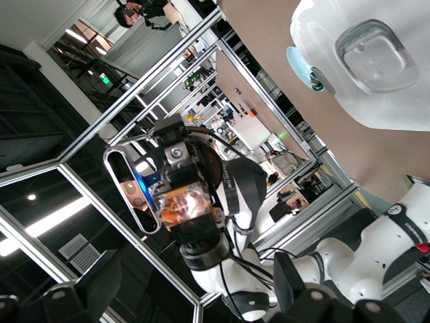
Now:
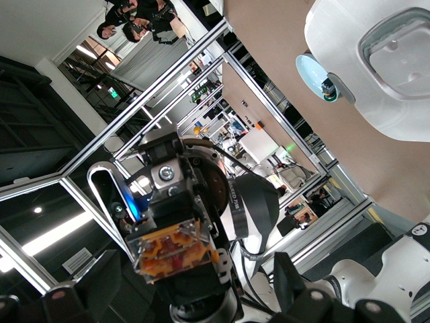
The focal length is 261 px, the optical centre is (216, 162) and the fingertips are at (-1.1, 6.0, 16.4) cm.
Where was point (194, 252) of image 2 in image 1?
[199, 205]
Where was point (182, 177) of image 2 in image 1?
[188, 155]
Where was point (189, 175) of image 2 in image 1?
[193, 154]
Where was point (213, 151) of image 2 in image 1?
[209, 137]
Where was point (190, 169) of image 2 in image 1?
[193, 150]
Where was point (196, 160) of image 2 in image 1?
[195, 144]
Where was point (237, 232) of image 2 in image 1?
[230, 208]
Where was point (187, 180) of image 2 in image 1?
[192, 157]
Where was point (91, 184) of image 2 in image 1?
[107, 164]
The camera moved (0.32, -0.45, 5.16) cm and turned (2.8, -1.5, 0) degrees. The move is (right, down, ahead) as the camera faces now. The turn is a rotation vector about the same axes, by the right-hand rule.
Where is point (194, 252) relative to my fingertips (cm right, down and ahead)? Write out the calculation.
Same point in image 1: (199, 205)
Lens distortion: small
With the camera's turn undone = (199, 205) rotated by (-2.8, 1.5, 0) degrees = (206, 218)
Parallax in y = 218 - 252 = -34 px
Pixels from centre = 218 - 162 = 56 px
Depth = (focal length * move down - pixels from centre * move ahead) / parallax = (261 * (-0.45) - 56 * 5.16) / (-34) = (-117.45 - 288.96) / (-34) = -406.41 / (-34) = 12.0 cm
Right of the camera = (x - centre x) * depth / focal length = (194 - 216) * 12.0 / 261 = -1.0 cm
Down from the camera = (y - centre y) * depth / focal length = (252 - 162) * 12.0 / 261 = 4.1 cm
Offset = (right, down, depth) - fingertips = (-1.0, 4.1, 12.0) - (-1.1, 6.0, 16.4) = (0.1, -1.9, -4.4) cm
Between the fingers? no
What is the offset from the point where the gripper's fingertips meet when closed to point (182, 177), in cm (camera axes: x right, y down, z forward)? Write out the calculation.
Same point in image 1: (188, 155)
Lens distortion: small
With the camera's turn undone = (188, 155) rotated by (-2.8, 1.5, 0) degrees = (195, 168)
Parallax in x = 195 - 182 = 13 px
Pixels from centre = 195 - 216 = -21 px
Depth = (focal length * move right - pixels from centre * move ahead) / parallax = (261 * 0.32 - (-21) * 5.16) / 13 = (83.52 - (-108.36)) / 13 = 191.88 / 13 = 14.8 cm
Right of the camera = (x - centre x) * depth / focal length = (182 - 216) * 14.8 / 261 = -1.9 cm
Down from the camera = (y - centre y) * depth / focal length = (177 - 162) * 14.8 / 261 = 0.9 cm
Offset = (right, down, depth) - fingertips = (-1.9, 0.9, 14.8) - (-1.1, 6.0, 16.4) = (-0.8, -5.1, -1.6) cm
Between the fingers? no
